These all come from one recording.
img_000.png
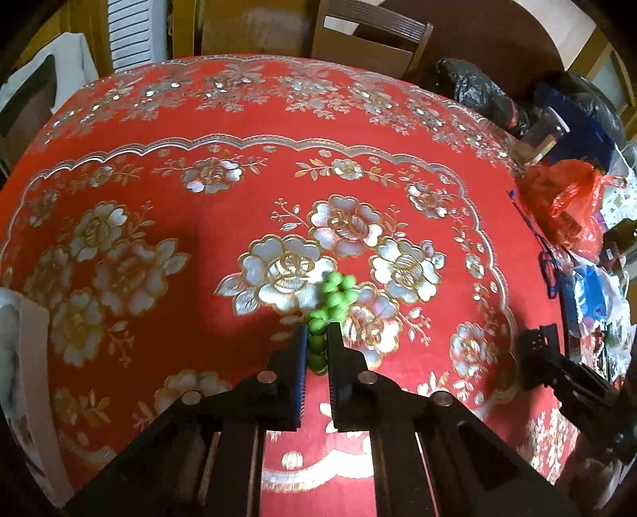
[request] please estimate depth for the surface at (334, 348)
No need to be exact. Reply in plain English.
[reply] That's 0.10 m.
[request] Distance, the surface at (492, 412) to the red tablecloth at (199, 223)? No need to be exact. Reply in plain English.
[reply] Approximately 0.29 m.
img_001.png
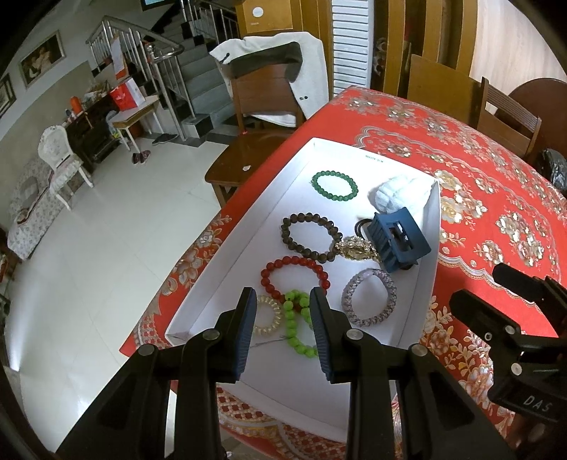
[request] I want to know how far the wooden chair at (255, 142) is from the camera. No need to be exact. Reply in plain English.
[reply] The wooden chair at (255, 142) sits about 1.00 m away.
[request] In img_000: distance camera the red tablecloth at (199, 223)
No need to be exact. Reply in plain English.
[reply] Maybe 0.16 m.
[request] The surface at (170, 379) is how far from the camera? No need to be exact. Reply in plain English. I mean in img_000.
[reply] About 0.11 m.
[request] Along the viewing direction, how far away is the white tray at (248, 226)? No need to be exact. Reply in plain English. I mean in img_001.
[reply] 0.25 m or so.
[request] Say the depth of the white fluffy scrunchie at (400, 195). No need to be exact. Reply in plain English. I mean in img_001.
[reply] It's 0.24 m away.
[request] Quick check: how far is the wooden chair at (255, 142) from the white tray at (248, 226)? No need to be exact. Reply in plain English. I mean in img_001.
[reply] Estimated: 0.89 m.
